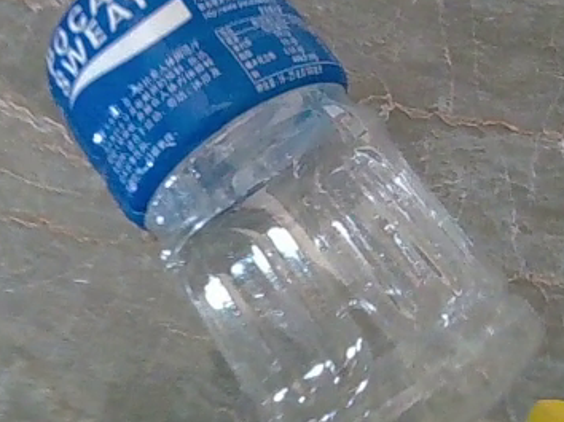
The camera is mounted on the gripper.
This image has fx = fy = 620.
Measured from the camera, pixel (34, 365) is 17.3 cm away.
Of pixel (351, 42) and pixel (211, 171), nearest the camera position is pixel (211, 171).
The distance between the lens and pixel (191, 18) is 12.7 cm.
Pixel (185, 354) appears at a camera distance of 17.5 cm.
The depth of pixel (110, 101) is 12.9 cm.
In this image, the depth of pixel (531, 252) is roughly 18.5 cm.
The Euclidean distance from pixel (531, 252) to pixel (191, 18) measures 11.9 cm.
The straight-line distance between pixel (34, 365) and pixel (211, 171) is 8.9 cm.
